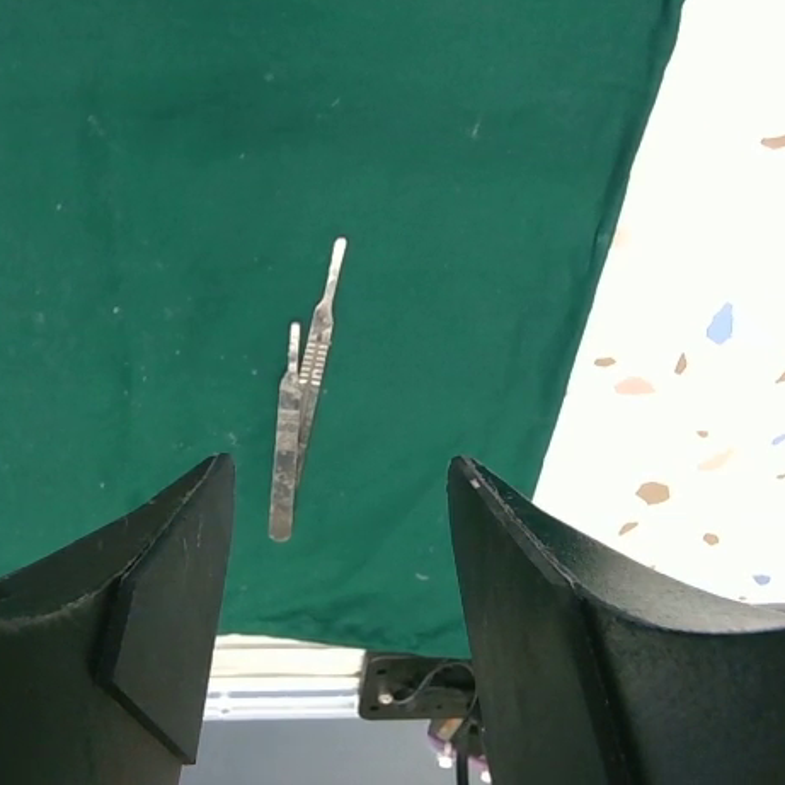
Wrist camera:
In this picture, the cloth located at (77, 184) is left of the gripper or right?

Left

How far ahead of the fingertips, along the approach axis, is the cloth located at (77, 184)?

Approximately 4.8 in

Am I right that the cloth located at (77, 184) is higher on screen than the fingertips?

Yes

